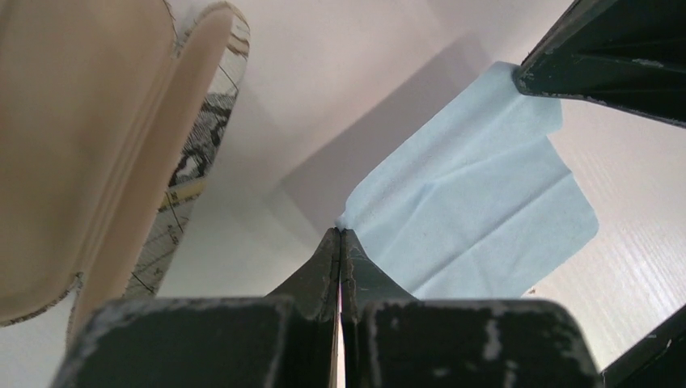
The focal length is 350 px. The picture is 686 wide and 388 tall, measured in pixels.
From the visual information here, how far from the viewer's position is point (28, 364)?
0.564ft

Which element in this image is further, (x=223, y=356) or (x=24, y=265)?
(x=24, y=265)

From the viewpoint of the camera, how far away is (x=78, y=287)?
168 millimetres

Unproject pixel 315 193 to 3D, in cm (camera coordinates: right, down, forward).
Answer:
(-1.6, -0.2, 18.1)

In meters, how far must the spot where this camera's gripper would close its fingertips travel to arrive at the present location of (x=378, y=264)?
0.044

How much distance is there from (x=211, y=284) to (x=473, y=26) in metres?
0.193

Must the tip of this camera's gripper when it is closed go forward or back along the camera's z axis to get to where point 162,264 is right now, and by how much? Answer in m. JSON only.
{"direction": "back", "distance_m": 0.022}

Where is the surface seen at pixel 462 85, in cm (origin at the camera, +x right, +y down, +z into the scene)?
(6.2, -6.0, 18.5)

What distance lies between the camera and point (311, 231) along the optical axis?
182 millimetres

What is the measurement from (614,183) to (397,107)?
13.5 centimetres

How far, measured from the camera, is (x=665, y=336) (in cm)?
22.9

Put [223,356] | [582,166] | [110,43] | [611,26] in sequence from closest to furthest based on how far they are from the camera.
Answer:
[223,356] → [611,26] → [110,43] → [582,166]

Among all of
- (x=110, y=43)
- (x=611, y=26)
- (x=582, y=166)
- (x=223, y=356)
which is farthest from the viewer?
(x=582, y=166)

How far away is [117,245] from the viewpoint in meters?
0.161

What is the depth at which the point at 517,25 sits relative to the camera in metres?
0.186

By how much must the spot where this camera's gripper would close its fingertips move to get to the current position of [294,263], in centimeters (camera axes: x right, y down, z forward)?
(-2.5, 1.8, 3.3)

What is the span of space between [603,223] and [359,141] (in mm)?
151

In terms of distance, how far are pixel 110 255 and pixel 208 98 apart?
9.6cm

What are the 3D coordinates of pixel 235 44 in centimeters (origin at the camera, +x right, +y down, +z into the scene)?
(-3.9, -5.4, 12.2)

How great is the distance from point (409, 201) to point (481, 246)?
0.160 feet

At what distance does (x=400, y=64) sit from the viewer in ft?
0.594

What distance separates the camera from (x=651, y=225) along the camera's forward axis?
20.4 cm

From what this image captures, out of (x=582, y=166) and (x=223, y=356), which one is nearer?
(x=223, y=356)

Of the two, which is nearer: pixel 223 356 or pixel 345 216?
pixel 223 356

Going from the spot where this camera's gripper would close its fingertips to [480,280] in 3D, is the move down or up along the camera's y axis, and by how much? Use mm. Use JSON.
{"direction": "down", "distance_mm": 29}

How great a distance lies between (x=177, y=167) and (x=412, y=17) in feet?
0.453

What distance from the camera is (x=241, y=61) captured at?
0.125 m
